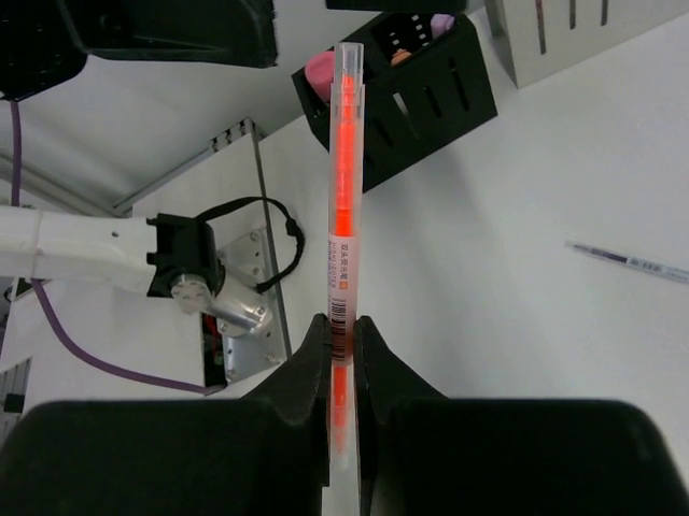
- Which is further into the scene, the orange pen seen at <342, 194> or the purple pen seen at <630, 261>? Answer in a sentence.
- Of the orange pen seen at <342, 194> and the purple pen seen at <630, 261>, the one sitting further away is the purple pen.
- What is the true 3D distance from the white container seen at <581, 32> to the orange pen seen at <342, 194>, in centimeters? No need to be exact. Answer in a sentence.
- The direct distance between the white container seen at <581, 32> and the orange pen seen at <342, 194> works out to 46 cm.
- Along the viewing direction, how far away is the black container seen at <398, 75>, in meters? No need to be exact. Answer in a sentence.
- From where the picture was taken, the black container seen at <398, 75> is about 0.41 m away.
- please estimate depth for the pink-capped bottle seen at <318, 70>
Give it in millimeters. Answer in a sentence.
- In this image, the depth of the pink-capped bottle seen at <318, 70> is roughly 440 mm.
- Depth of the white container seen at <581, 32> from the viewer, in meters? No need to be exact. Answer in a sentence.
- The white container seen at <581, 32> has a depth from the camera of 0.45 m.
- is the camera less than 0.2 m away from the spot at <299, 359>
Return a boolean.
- True
